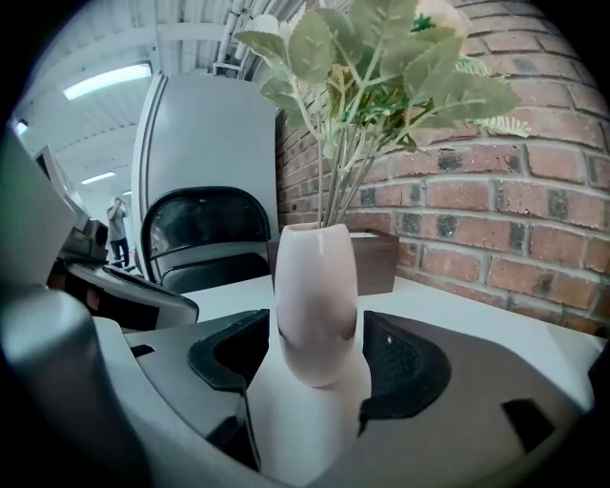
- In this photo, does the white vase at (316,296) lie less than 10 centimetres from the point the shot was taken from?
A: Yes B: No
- A
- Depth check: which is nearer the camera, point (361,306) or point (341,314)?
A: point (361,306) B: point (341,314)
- B
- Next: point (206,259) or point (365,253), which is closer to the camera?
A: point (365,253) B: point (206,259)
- A
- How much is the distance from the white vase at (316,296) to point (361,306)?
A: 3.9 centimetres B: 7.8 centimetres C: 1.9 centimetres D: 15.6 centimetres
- D
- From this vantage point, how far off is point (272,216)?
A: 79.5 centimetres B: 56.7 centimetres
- B
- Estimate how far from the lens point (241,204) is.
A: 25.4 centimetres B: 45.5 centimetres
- B
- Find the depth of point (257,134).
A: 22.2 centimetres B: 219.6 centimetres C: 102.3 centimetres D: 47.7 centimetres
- D
